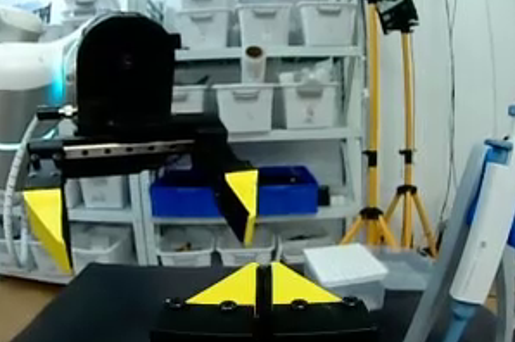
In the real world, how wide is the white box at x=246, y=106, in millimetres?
The white box at x=246, y=106: about 256 millimetres.
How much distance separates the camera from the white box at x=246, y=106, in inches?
Close to 67.9 inches.
